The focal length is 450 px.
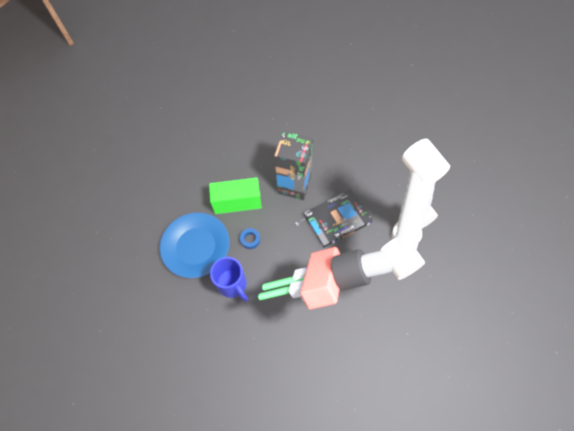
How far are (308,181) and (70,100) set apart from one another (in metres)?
0.81

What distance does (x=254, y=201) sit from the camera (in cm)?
120.9

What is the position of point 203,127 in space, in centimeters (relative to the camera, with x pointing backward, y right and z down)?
(-136.8, -25.5, -26.9)

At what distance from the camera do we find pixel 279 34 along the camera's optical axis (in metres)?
1.52

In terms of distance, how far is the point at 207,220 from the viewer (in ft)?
4.02

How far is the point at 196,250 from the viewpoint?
47.29 inches

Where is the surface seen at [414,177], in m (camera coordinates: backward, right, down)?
(-0.779, 0.221, -0.066)

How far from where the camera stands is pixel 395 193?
1.26 metres

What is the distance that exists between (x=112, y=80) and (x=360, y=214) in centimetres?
90.7

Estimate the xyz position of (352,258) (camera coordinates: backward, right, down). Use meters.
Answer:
(-0.832, 0.122, 0.079)

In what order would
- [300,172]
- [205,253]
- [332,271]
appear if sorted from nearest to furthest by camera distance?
[332,271]
[300,172]
[205,253]

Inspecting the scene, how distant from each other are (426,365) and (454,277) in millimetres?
235

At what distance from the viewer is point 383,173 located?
1.29 metres

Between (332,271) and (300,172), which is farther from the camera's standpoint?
(300,172)

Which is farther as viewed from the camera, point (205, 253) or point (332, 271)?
point (205, 253)

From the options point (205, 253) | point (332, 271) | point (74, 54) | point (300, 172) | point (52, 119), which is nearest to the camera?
point (332, 271)

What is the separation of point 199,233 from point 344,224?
0.39 m

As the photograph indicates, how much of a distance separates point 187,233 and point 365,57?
810 millimetres

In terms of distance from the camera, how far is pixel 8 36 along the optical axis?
1.54m

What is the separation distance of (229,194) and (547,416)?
919mm

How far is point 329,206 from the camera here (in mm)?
1227

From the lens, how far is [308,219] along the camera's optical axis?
1.22 meters
